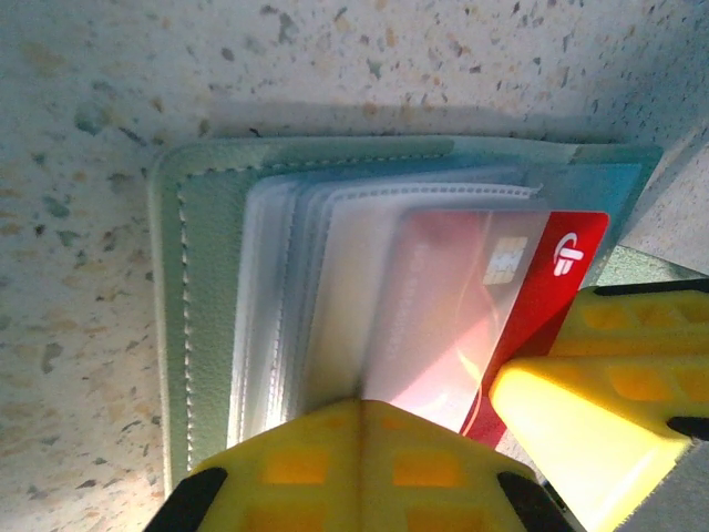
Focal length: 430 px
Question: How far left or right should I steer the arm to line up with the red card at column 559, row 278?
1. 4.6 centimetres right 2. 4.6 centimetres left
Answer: 1. 4.6 centimetres right

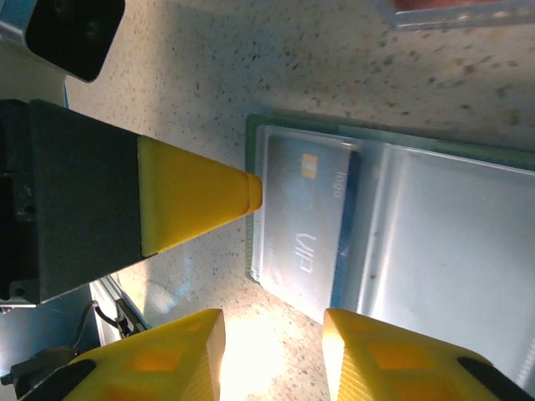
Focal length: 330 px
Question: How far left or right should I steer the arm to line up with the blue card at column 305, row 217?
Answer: 1.6 centimetres right.

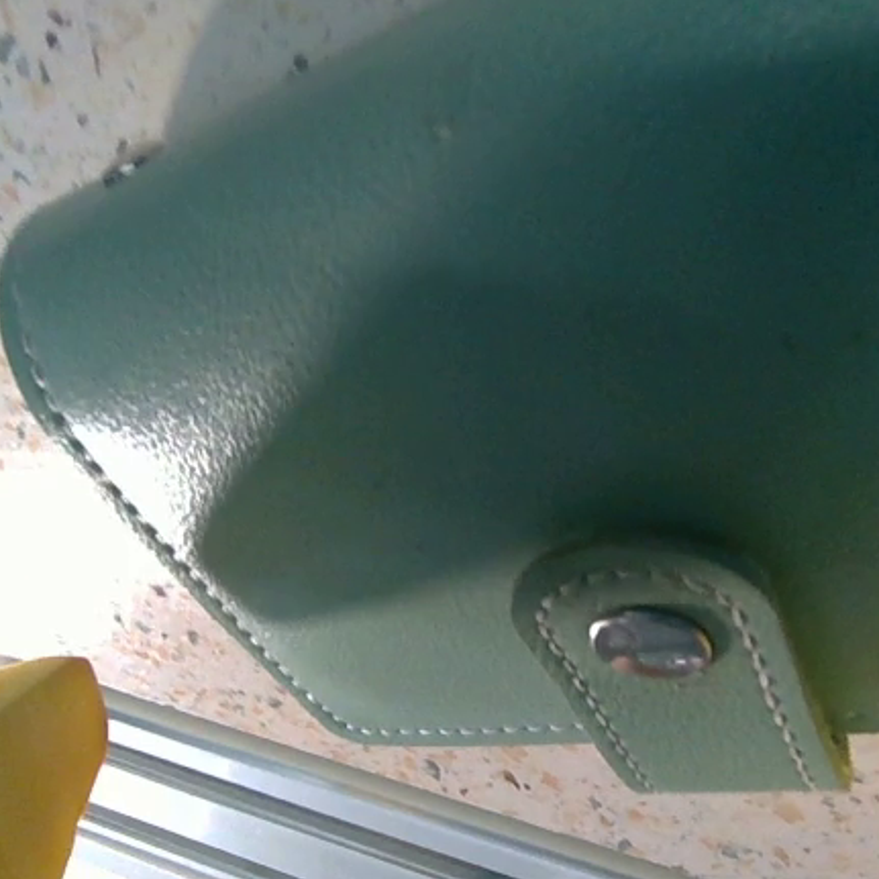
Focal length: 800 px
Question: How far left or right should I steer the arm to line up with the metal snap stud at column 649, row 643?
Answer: 1.3 centimetres right.

